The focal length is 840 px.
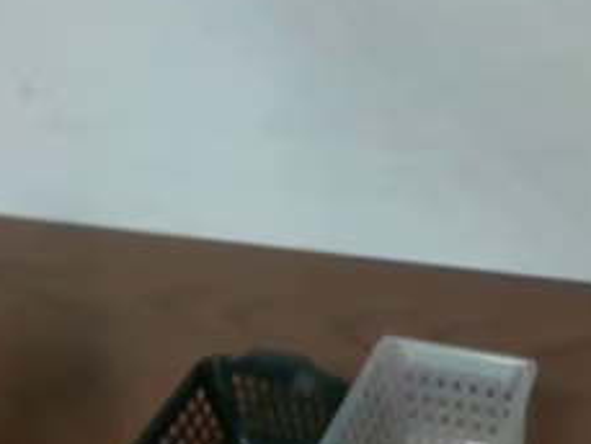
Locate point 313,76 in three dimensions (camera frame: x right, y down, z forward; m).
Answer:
(0.020, -0.129, 0.769)

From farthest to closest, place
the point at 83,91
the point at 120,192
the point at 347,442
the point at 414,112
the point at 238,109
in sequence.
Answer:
the point at 120,192
the point at 83,91
the point at 238,109
the point at 414,112
the point at 347,442

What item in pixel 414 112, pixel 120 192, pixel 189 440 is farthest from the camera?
pixel 120 192

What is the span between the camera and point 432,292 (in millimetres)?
813

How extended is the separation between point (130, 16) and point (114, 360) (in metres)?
0.316

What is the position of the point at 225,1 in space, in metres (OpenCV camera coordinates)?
(-0.055, -0.189, 0.762)

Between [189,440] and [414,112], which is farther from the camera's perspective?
[414,112]

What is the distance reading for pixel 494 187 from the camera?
0.755 m

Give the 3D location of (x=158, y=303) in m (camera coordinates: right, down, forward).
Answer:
(-0.133, 0.084, 0.891)

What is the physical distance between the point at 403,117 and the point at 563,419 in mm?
299

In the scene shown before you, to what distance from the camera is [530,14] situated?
64.5 cm

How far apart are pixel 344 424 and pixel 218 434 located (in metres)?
0.129

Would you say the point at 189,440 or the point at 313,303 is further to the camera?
the point at 313,303

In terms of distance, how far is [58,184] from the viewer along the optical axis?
1004mm

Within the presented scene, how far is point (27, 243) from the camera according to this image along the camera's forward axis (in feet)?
3.400

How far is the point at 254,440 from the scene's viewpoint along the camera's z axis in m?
0.686

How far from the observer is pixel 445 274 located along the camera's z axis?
0.832 meters

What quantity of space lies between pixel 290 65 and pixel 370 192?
0.141m

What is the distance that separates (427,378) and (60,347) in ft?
1.290

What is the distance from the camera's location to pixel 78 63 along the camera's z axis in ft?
2.890

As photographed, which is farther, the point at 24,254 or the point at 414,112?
the point at 24,254

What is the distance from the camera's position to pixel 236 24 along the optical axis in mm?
773

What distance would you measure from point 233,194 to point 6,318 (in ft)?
0.857
